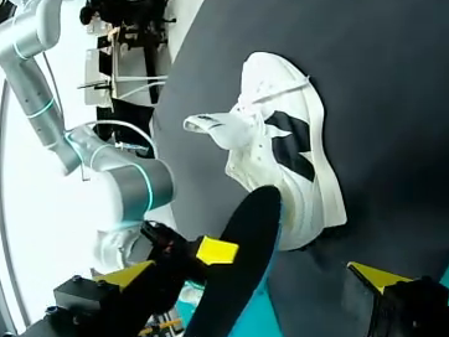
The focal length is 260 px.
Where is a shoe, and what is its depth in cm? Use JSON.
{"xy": [272, 131], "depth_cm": 32.2}
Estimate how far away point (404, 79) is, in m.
0.24
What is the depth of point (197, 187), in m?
0.76
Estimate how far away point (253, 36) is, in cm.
43.8
